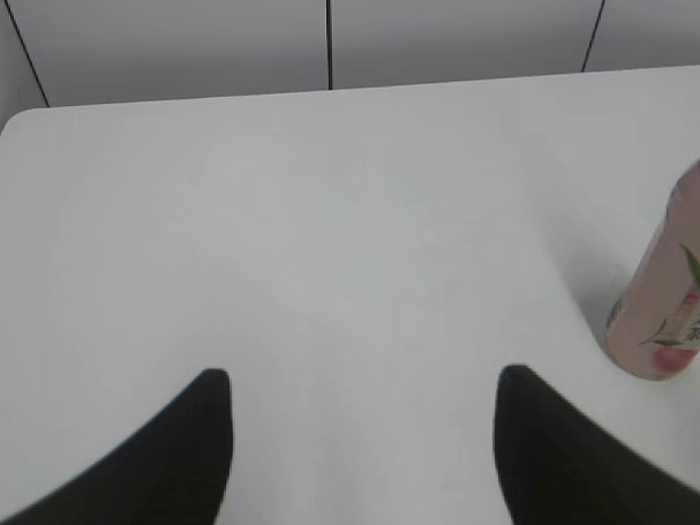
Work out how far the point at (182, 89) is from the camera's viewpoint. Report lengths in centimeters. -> 76.0 cm
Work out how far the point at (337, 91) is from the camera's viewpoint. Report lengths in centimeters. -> 68.5 cm
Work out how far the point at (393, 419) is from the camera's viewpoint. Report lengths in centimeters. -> 39.3 cm
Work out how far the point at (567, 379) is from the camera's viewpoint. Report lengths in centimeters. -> 41.6 cm
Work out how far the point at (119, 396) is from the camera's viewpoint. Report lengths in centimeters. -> 39.6 cm
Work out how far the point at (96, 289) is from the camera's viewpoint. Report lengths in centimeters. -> 46.2 cm
